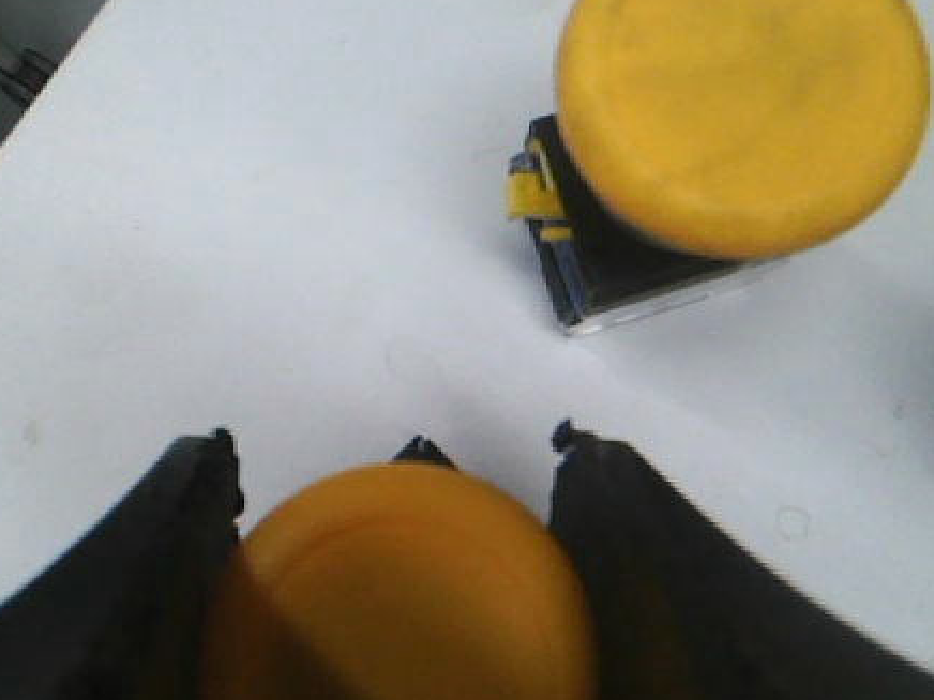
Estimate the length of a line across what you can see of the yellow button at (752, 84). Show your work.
Physical size ≈ 3.7 cm
Edge pixels: (558, 84), (928, 84)
Size in pixels = 928 - 558 = 370 px
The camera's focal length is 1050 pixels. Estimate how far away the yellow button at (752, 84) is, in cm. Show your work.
Distance from the camera = focal length * physical size / size in pixels = 1050 * 3.7 / 370 = 10.5 cm
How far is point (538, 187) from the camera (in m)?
0.147
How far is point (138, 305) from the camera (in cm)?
18.2
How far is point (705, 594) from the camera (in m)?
0.087
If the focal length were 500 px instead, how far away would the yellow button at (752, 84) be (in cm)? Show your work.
Distance from the camera = focal length * physical size / size in pixels = 500 * 3.7 / 370 = 5.0 cm
